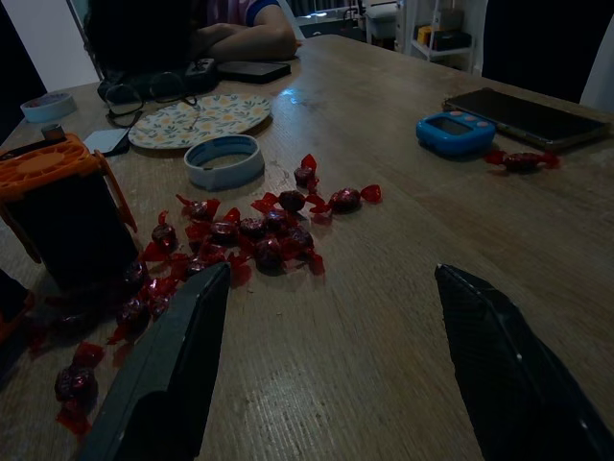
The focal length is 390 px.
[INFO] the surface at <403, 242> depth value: 0.27 metres.
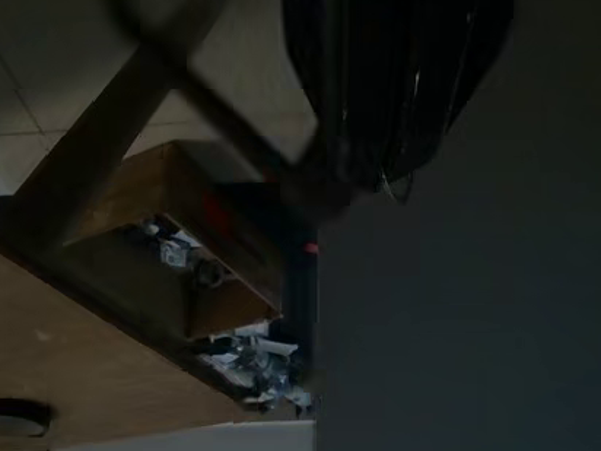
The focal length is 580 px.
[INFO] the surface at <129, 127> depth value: 0.55 metres.
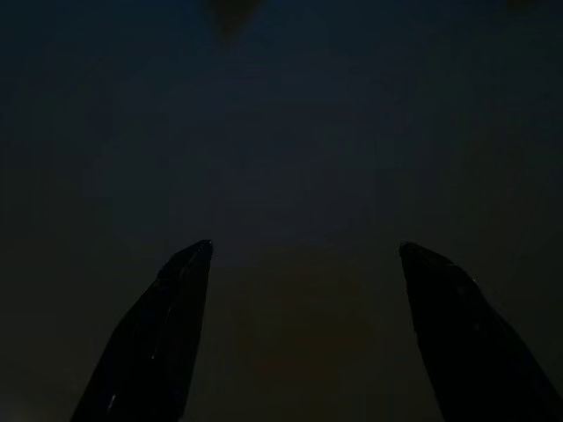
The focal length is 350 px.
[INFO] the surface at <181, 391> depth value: 0.08 metres.
